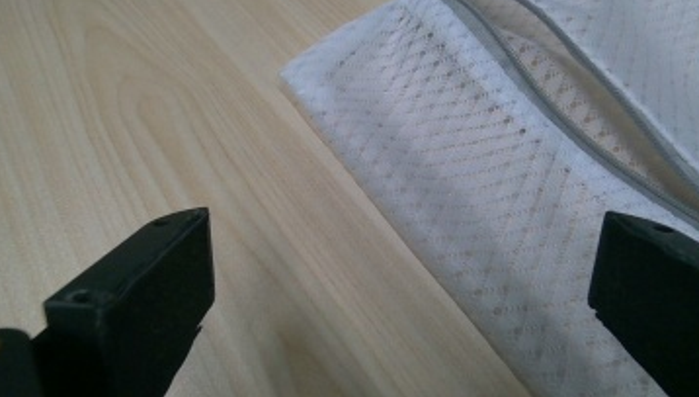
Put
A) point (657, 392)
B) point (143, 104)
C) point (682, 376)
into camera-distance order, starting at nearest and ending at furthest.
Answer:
point (682, 376)
point (657, 392)
point (143, 104)

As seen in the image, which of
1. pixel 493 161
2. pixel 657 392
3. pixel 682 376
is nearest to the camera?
pixel 682 376

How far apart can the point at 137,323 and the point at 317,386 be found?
58mm

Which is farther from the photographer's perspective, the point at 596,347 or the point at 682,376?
the point at 596,347

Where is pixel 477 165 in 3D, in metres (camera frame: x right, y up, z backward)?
(0.041, 0.011, -0.135)

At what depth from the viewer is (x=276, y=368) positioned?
0.361 ft

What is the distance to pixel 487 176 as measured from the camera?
13.2 cm

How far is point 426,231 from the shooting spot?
0.124 meters

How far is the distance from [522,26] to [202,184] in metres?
0.130

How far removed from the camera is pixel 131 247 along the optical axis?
72mm

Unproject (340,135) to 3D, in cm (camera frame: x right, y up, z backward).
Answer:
(-0.3, 2.1, -14.2)

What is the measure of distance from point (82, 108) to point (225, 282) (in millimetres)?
92

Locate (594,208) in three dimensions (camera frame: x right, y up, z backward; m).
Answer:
(0.073, -0.003, -0.123)

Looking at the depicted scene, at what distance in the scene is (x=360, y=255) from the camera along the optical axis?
0.123 meters

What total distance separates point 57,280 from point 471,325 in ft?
0.390

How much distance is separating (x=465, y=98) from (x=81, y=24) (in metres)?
0.162

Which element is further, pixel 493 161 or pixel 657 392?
pixel 493 161

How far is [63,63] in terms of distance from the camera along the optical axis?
16.9 centimetres

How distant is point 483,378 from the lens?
0.106 meters

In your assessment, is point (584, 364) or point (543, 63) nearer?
point (584, 364)

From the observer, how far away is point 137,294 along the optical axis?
0.206 ft

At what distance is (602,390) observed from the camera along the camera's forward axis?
102mm

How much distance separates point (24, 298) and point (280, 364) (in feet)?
0.256
